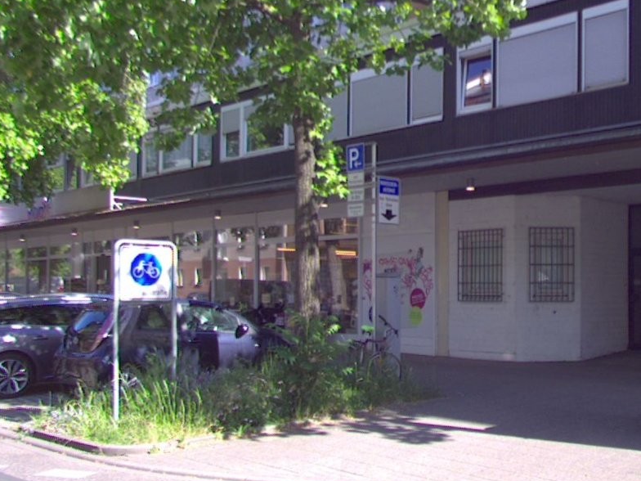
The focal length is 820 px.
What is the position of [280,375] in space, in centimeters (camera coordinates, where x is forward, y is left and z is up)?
(1014, 45, -160)

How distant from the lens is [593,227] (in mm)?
16102

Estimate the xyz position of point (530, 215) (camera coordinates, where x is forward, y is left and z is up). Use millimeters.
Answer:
(15925, -4205, 489)

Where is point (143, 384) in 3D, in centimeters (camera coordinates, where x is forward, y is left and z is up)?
(1043, 212, -173)

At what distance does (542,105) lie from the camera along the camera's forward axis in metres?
15.5

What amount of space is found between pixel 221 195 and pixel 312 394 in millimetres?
15015

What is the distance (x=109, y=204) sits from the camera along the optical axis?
990 inches

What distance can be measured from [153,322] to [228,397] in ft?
3.92

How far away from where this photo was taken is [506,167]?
13916 millimetres

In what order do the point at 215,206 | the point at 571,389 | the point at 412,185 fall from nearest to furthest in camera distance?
the point at 571,389 < the point at 412,185 < the point at 215,206

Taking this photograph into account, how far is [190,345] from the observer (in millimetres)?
12120

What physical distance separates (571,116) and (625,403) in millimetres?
6763

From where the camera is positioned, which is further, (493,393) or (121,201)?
(121,201)

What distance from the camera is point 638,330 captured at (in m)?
16.7

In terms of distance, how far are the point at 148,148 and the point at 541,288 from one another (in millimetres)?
8258

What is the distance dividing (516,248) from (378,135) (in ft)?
16.1

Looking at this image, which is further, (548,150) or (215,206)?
(215,206)

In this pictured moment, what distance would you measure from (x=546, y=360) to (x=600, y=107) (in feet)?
16.1

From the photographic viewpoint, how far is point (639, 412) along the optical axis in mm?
9200

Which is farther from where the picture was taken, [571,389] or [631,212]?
[631,212]

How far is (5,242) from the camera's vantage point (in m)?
35.2

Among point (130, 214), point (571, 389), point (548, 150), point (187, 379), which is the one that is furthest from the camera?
point (130, 214)

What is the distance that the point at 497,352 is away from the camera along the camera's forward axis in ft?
52.9
